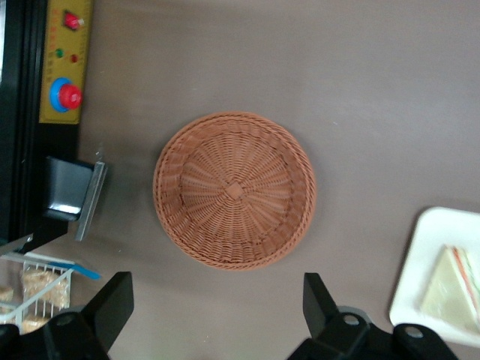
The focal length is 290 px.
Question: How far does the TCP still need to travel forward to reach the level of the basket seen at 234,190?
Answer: 39.9 centimetres

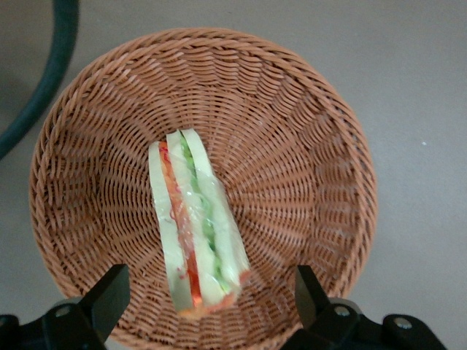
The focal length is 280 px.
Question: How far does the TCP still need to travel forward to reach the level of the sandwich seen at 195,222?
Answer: 3.8 centimetres

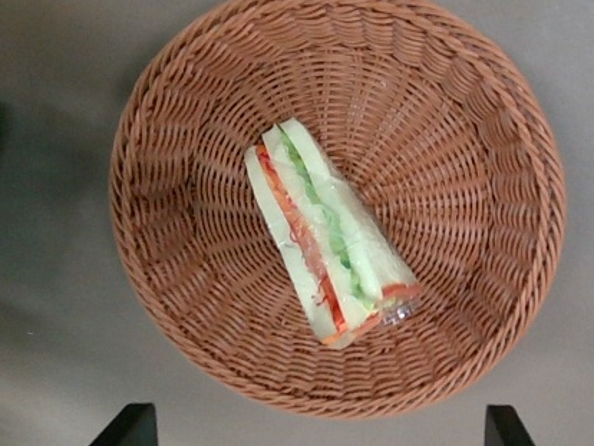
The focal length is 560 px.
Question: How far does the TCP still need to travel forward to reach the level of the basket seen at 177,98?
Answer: 21.3 centimetres

